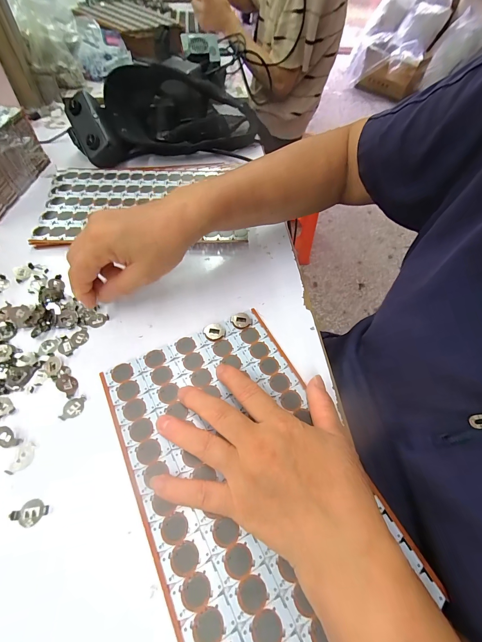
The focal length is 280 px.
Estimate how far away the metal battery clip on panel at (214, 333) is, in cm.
27.9
